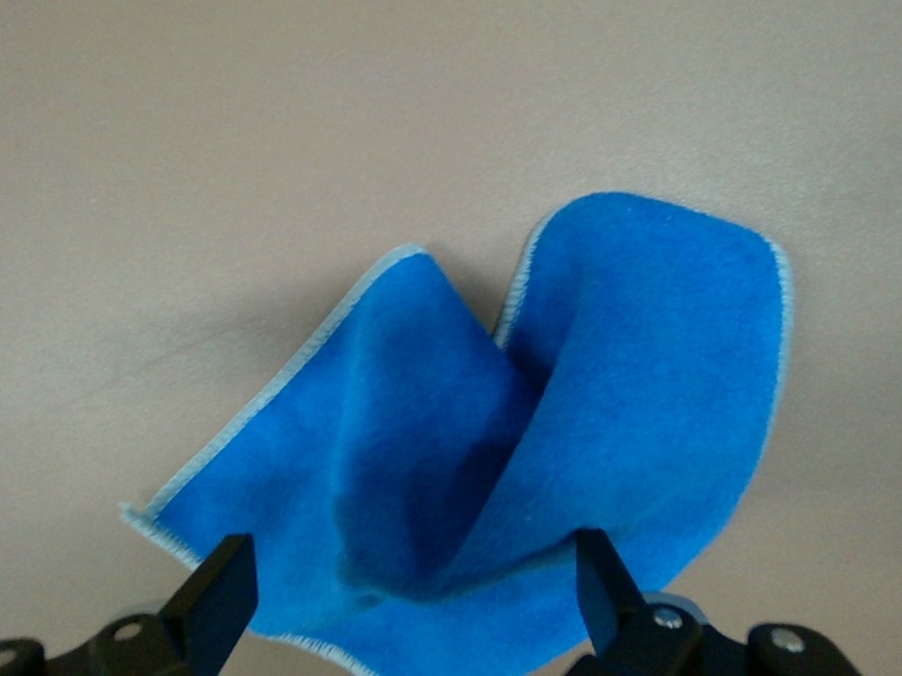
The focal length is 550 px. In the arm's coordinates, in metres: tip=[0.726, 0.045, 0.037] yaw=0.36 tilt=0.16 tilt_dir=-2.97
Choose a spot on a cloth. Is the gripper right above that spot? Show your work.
Cloth: pixel (564, 409)
Going straight down, the gripper lands at: (423, 528)
Offset right in the image ~ 0.043 m
Offset up in the image ~ 0.040 m
Image right, in the arm's axes = (cos(yaw), sin(yaw)) = (cos(0.36), sin(0.36)) = (0.936, 0.352)
Image up, in the arm's axes = (-sin(yaw), cos(yaw)) = (-0.352, 0.936)
Move = offset right * image right + offset up * image up = 0.043 * (0.936, 0.352) + 0.040 * (-0.352, 0.936) = (0.026, 0.053) m
Goal = tip + move = (0.726, 0.045) + (0.026, 0.053) = (0.752, 0.098) m
Distance to move = sqrt(0.026**2 + 0.053**2) = 0.059 m
Lined up (within 0.02 m)? 0.059 >= 0.02, so no
